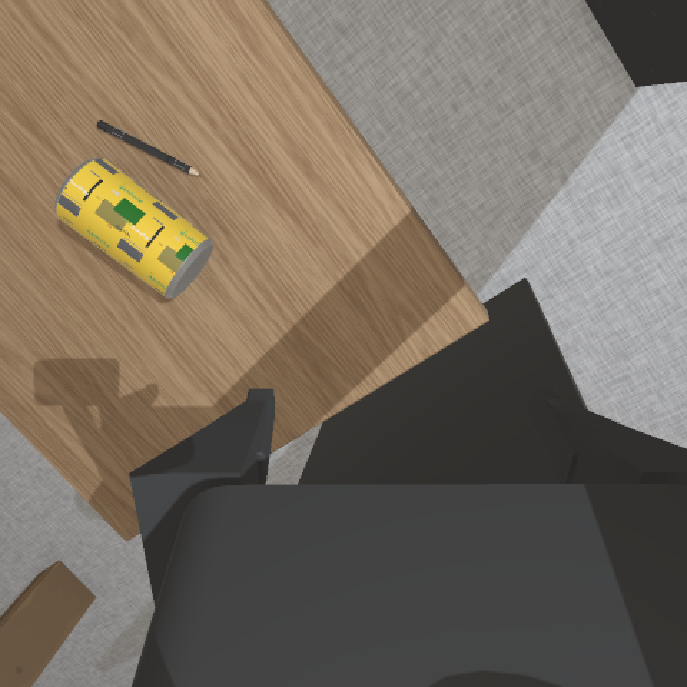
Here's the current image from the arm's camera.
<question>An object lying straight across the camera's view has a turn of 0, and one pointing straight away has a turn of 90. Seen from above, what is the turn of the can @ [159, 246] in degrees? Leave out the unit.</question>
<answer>36</answer>
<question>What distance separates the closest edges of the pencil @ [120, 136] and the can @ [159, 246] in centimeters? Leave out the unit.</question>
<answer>2.3</answer>
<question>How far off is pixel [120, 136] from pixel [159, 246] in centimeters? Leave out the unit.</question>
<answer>11.4</answer>
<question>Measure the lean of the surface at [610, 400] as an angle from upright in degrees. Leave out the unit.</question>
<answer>90</answer>
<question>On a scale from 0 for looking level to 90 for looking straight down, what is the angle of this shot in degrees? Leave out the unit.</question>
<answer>66</answer>
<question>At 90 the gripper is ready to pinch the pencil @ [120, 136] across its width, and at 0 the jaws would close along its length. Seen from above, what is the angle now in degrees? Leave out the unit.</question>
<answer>24</answer>
